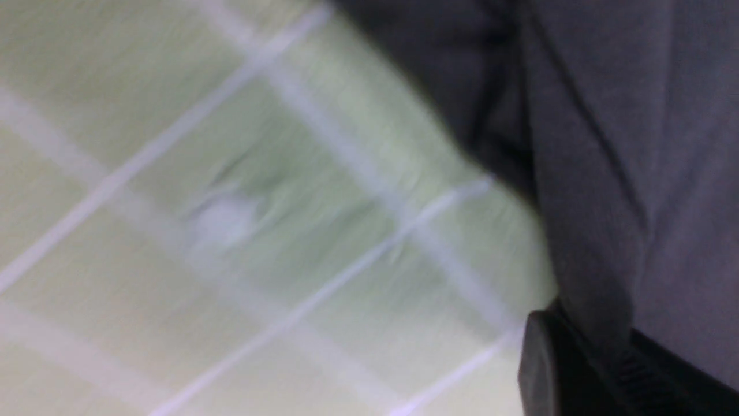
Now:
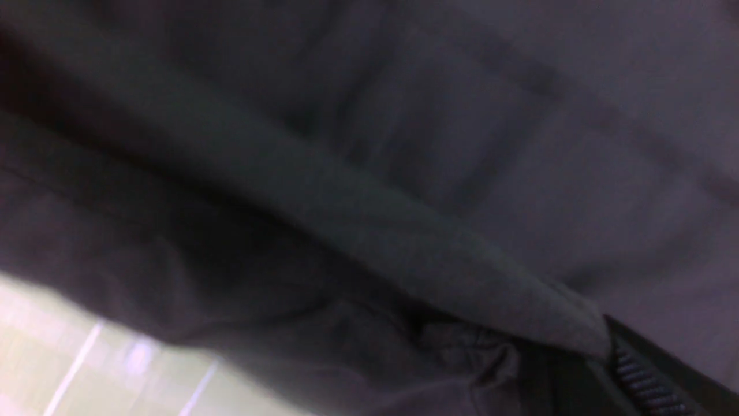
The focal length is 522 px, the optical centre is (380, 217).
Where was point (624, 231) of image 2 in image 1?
out of view
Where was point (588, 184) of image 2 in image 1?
out of view
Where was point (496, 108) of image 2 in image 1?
out of view
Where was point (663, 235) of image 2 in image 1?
out of view
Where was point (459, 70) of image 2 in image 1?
out of view
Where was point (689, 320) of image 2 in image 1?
out of view
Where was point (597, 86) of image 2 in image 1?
out of view
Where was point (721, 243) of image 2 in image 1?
out of view
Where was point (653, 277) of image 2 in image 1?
out of view
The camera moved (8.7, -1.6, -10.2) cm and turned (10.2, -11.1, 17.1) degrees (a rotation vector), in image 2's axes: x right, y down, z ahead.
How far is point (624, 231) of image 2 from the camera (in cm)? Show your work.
Same point in image 1: out of view, so can't triangulate
Depth by eye ≈ 22.2 cm
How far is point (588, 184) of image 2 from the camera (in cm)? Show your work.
Same point in image 1: out of view, so can't triangulate
Depth by eye ≈ 21.6 cm
